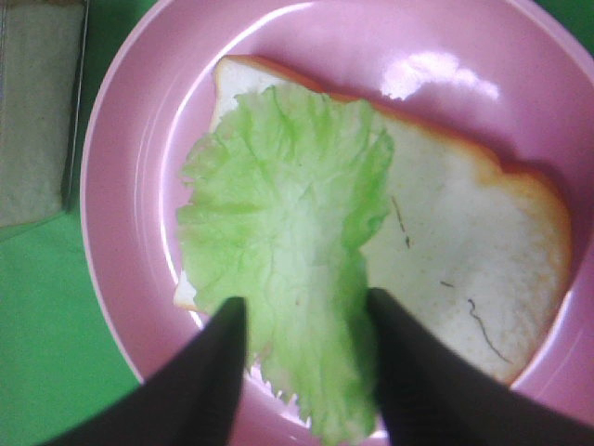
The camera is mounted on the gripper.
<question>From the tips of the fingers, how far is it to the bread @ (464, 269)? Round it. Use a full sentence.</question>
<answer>The distance separating the bread @ (464, 269) from the fingertips is 6 cm.</answer>
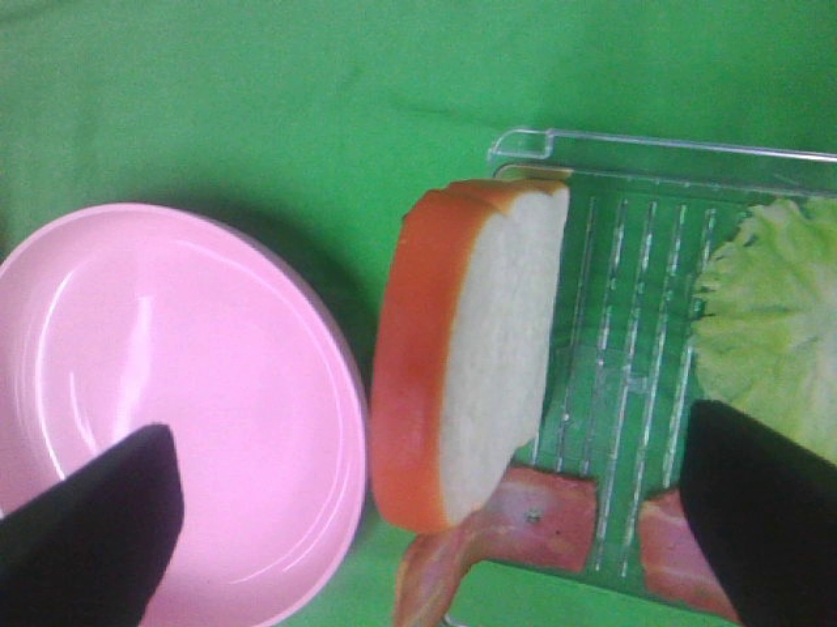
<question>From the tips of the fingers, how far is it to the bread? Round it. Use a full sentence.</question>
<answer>The distance separating the bread from the fingertips is 5 cm.</answer>
